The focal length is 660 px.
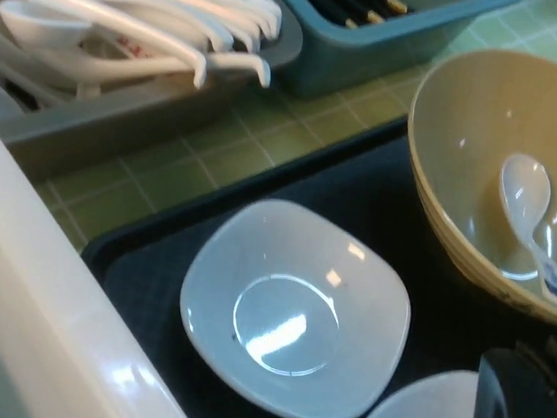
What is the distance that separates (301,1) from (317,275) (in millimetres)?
186

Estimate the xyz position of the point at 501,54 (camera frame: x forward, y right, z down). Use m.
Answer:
(0.484, 0.162, -0.112)

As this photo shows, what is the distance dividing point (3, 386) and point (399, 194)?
309 millimetres

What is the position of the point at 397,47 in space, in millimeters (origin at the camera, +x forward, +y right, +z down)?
(513, 92, -124)

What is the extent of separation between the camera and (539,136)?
50.3 cm

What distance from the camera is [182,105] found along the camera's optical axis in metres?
0.404

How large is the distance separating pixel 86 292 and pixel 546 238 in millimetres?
378

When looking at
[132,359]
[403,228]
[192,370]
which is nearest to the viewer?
[132,359]

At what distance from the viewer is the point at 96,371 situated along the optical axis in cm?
20.9

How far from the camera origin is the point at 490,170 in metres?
0.501

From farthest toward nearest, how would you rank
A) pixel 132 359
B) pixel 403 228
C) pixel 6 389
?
pixel 403 228, pixel 6 389, pixel 132 359

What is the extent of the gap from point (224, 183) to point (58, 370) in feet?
0.815

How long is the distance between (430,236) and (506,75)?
132 mm

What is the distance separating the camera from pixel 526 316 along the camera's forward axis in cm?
45.7

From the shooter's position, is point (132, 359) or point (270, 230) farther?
point (270, 230)

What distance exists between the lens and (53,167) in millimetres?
401

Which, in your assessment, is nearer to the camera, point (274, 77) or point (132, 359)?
point (132, 359)

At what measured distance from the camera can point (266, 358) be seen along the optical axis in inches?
14.82

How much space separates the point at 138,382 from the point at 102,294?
1.31 inches

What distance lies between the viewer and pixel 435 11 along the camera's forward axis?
0.507 meters

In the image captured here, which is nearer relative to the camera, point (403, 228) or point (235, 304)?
point (235, 304)

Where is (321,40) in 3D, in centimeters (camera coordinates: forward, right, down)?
(44.5, 2.9, -11.2)

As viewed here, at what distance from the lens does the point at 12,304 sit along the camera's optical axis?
23.7 cm
